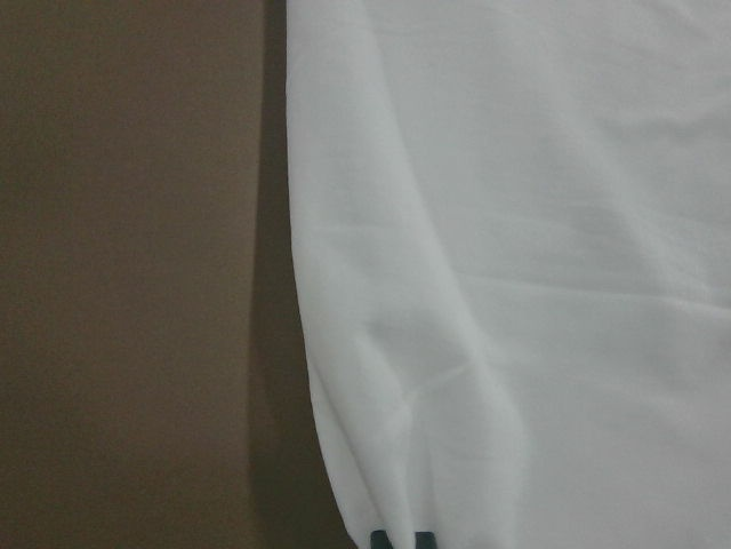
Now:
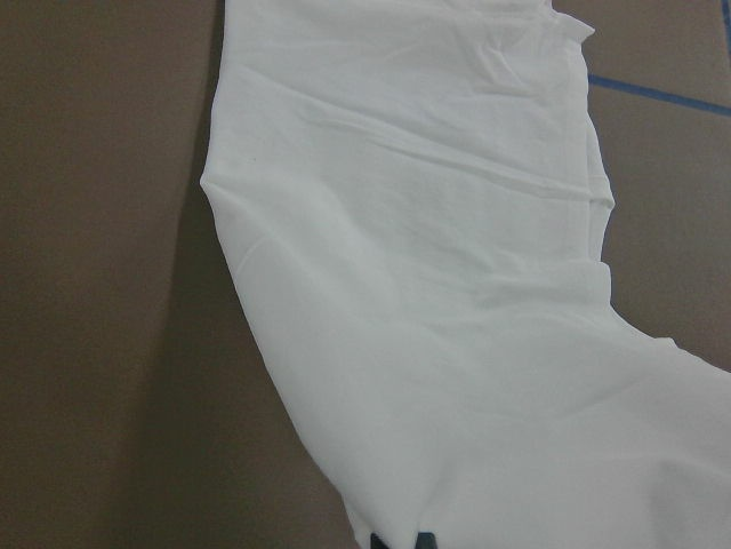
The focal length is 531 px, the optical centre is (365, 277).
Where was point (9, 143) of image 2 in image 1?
[70, 145]
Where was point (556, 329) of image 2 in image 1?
out of view
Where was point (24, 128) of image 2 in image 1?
[97, 121]
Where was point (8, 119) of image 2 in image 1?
[72, 105]
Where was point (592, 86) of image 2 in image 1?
out of view
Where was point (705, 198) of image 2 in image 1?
out of view
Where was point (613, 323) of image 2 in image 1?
out of view
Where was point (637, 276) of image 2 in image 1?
out of view
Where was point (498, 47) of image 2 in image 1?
out of view
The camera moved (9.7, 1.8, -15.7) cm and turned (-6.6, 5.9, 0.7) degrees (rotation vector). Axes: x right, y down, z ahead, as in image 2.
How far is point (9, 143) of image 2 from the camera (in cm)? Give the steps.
Match in image 1: (70, 145)
Lens distortion: small
Without the rotation = (70, 145) rotated by (6.6, -5.9, -0.7) degrees = (-22, 71)
Shift in y = 71 - 143 = -72 px
Pixels from centre = 71 - 277 = -206 px
Depth = (focal length * move down - pixels from centre * move ahead) / shift = (531 * 1.8 - (-206) * (-15.7)) / (-72) = (955.8 - 3234.2) / (-72) = -2278.4 / (-72) = 31.6 cm
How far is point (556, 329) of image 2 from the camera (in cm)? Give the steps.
Match in image 1: out of view, so can't triangulate
Depth by eye: about 40.3 cm
